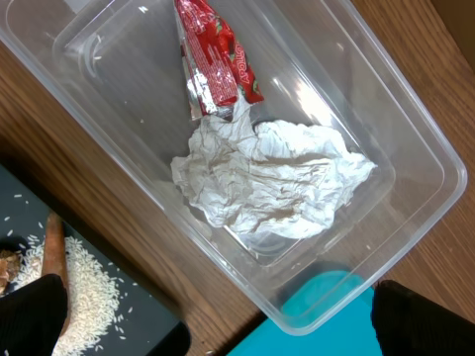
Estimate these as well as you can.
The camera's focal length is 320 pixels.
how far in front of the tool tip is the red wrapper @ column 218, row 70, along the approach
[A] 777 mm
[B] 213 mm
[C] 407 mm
[B] 213 mm

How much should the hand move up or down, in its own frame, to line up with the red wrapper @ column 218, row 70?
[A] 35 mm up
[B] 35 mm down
[A] 35 mm up

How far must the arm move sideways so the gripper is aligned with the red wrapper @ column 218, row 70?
3 mm left

